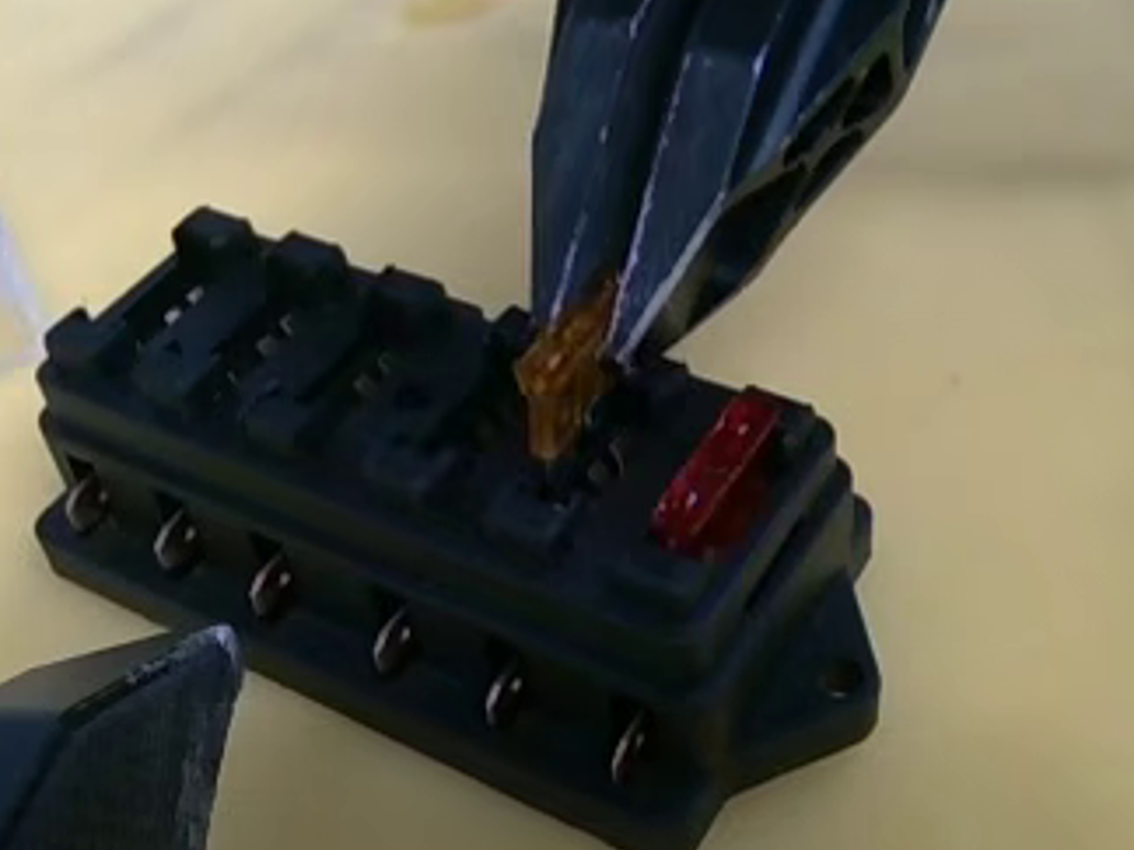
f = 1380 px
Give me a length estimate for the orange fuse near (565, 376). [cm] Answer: about 1.7 cm
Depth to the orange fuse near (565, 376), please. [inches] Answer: about 5.1 in
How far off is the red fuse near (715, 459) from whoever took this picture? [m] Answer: about 0.134 m
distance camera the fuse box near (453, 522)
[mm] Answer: about 140 mm
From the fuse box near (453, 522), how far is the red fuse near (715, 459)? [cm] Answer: about 2.7 cm
